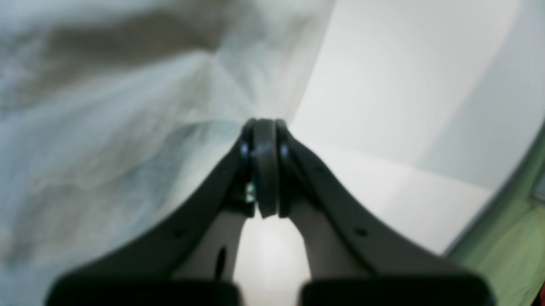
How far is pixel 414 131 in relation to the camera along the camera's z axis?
0.173 metres

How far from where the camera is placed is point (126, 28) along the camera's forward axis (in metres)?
0.106

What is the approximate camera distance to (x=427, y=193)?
19.5cm

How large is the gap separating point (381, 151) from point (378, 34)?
0.254ft

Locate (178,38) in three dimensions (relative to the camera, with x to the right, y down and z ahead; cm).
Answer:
(-4.7, -5.8, 11.7)

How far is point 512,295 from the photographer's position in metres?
0.288

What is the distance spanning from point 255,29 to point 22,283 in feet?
0.604

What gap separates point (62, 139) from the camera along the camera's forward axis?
113 millimetres

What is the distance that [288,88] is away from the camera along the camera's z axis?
13.6cm

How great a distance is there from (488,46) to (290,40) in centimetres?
15.8

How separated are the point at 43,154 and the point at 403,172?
0.223 meters

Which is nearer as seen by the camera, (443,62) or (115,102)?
(115,102)

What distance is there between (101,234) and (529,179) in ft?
1.223

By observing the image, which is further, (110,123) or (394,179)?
(394,179)

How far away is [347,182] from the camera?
0.543 feet

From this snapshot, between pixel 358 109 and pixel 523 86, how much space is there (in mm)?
168

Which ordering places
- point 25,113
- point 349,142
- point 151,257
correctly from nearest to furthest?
point 151,257 → point 25,113 → point 349,142

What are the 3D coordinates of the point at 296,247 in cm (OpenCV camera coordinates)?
(1.7, 6.7, 16.6)

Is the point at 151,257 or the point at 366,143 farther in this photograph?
the point at 366,143

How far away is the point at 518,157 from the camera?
22.2cm

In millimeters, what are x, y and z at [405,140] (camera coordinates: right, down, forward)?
(98, -10, 172)

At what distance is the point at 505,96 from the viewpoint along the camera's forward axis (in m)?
0.194

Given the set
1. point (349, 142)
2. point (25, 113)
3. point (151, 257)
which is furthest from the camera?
point (349, 142)
